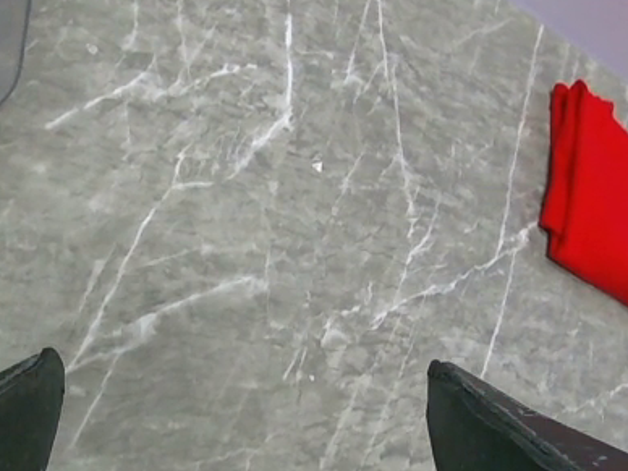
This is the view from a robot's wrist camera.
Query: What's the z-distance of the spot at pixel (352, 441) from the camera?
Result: About 0.426 meters.
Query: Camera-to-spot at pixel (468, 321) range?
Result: It's 0.528 meters away.
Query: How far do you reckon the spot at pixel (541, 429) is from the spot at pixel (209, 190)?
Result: 0.344 meters
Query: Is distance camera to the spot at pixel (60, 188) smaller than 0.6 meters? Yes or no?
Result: Yes.
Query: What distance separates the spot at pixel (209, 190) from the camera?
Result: Approximately 0.423 meters.
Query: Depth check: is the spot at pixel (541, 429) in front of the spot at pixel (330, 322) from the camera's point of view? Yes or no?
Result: Yes.
